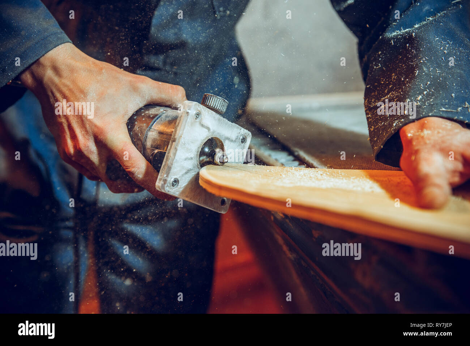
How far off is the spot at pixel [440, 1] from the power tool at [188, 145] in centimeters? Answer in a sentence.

Going straight from the power tool at [188, 145] to the spot at pixel [440, 1] covers 37.8 centimeters.

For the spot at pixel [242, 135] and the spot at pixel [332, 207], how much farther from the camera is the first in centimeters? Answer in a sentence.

Relative to the camera, the spot at pixel [242, 135] is deeper than the spot at pixel [332, 207] by 15.5 centimeters.

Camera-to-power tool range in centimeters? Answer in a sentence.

The camera is separated from the power tool by 29.9 centimeters.

